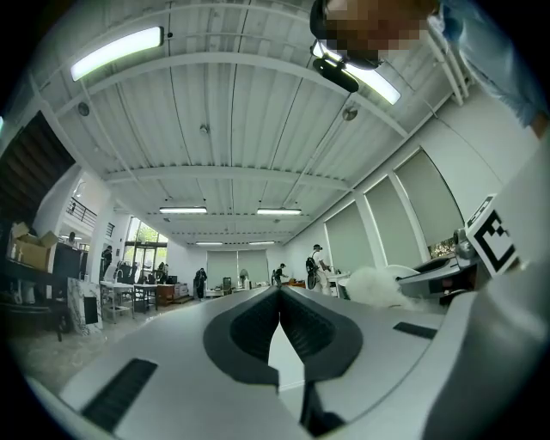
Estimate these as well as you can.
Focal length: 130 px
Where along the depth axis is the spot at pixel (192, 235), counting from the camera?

448.4 cm

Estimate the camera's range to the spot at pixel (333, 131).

165.6 cm

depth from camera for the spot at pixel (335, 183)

273.1 cm

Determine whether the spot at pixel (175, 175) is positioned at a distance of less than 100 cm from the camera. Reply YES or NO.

NO

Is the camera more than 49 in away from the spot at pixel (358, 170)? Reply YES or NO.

YES

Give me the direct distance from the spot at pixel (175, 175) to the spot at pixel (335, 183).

320.8 cm

